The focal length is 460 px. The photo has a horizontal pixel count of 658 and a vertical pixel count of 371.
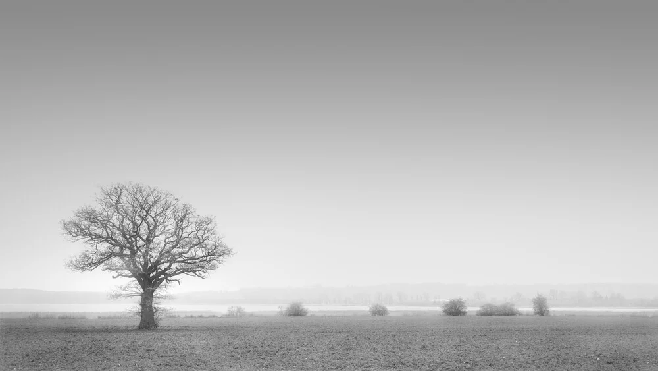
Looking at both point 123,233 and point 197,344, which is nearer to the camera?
point 197,344

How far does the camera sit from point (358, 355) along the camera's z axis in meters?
29.0

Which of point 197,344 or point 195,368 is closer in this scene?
point 195,368

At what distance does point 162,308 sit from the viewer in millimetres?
42562

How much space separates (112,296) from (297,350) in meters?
18.5

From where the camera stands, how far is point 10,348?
27.9m

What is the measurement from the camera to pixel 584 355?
2894 cm

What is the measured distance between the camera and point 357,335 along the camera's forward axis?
3959cm

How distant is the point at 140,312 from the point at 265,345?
15.7 m

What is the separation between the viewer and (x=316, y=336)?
38344 millimetres

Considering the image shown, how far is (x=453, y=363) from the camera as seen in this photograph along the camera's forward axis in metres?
26.8

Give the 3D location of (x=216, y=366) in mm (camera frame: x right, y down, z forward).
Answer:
(-6152, 9864, 25156)

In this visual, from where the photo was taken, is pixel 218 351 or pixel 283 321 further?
pixel 283 321

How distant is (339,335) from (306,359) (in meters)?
12.6

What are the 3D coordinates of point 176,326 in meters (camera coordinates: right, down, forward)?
(-15.66, 14.42, 47.25)

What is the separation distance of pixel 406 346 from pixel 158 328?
23.6m

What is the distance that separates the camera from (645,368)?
25266 mm

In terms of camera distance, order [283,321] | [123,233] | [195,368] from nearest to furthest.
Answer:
[195,368], [123,233], [283,321]

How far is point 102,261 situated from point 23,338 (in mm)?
8831

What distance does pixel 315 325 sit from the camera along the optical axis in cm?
5319

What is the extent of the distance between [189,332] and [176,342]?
7775 millimetres

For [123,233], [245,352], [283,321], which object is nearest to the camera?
[245,352]

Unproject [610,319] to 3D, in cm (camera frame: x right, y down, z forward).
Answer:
(4404, 2091, 7225)
